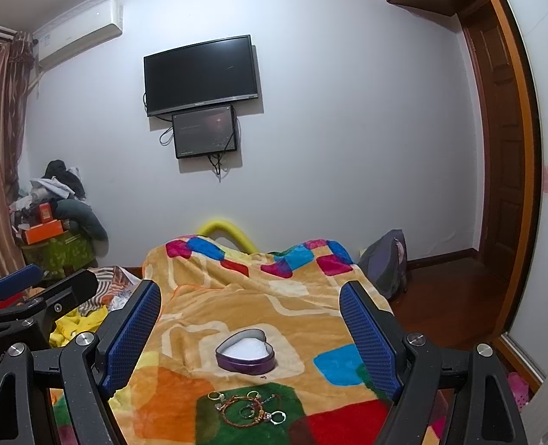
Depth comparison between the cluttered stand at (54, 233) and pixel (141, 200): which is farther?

pixel (141, 200)

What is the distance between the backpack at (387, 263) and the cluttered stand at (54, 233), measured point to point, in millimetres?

2116 mm

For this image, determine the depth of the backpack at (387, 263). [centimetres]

149.4 cm

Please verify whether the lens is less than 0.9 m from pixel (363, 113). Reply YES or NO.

NO

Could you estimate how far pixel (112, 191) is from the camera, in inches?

65.3 in

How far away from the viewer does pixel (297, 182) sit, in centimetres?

167.6 cm

